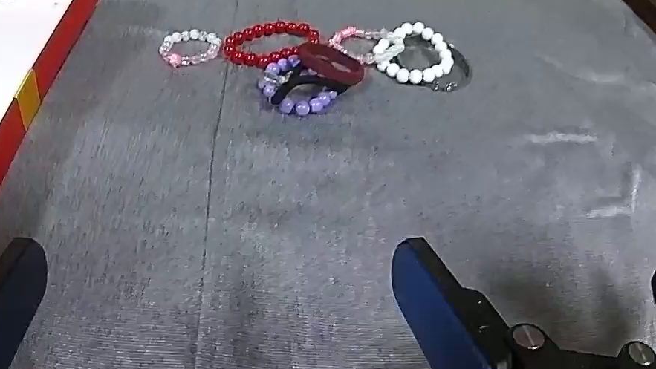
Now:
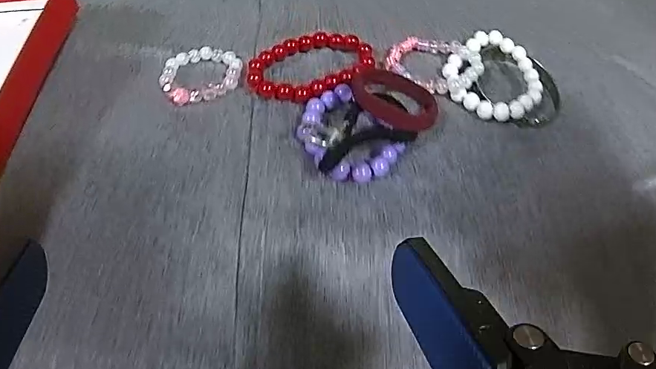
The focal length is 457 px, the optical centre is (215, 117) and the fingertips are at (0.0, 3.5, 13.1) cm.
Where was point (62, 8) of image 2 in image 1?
out of view
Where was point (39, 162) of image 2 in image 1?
[65, 105]
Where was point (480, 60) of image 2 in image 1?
[402, 42]
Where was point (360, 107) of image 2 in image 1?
[304, 66]
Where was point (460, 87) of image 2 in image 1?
[384, 59]
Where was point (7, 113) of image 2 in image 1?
[39, 76]
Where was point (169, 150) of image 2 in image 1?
[164, 96]
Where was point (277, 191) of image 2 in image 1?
[241, 118]
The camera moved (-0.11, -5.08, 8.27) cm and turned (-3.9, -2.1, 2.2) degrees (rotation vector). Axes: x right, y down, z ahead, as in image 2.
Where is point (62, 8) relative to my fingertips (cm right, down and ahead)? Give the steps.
In image 1: out of view, so can't triangulate
Estimated depth ≈ 25.3 cm
Right of the camera ≈ -9.0 cm
Down from the camera ≈ -6.4 cm
Offset = (right, down, depth) - fingertips = (-9.0, -6.4, 25.3) - (0.0, 3.5, 13.1) = (-9.0, -9.9, 12.2) cm
Between the fingers? no
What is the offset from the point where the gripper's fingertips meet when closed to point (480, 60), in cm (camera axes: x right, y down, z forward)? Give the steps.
In image 1: (402, 42)
Lens distortion: large, but it has little effect on this depth
Corrected for the turn = (402, 42) rotated by (3.9, 2.1, -2.2) degrees = (421, 0)
Disparity in y = 0 - 60 = -60 px
Pixels from centre = 0 - 117 = -117 px
Depth = (focal length · move down - pixels from centre · move ahead) / disparity = (457 · (-5.08) - (-117) · 8.27) / (-60) = (-2321.56 - (-967.59)) / (-60) = -1353.97 / (-60) = 22.6 cm
Right of the camera ≈ 15.0 cm
Down from the camera ≈ -3.2 cm
Offset = (right, down, depth) - fingertips = (15.0, -3.2, 22.6) - (0.0, 3.5, 13.1) = (15.0, -6.7, 9.5) cm
Between the fingers? no
